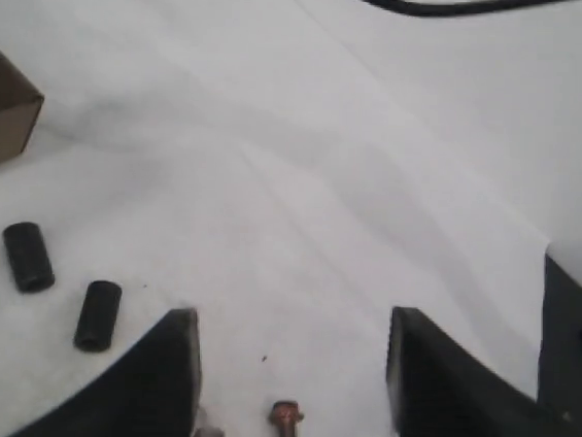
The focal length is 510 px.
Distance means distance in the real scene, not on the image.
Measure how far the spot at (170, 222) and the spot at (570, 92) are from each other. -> 46.9 cm.
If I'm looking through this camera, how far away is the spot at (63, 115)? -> 31.8 cm.
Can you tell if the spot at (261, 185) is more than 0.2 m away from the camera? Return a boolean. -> True
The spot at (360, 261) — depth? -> 38.3 cm.
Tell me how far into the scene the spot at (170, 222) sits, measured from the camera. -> 31.4 cm.
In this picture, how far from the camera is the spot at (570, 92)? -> 55.5 cm.
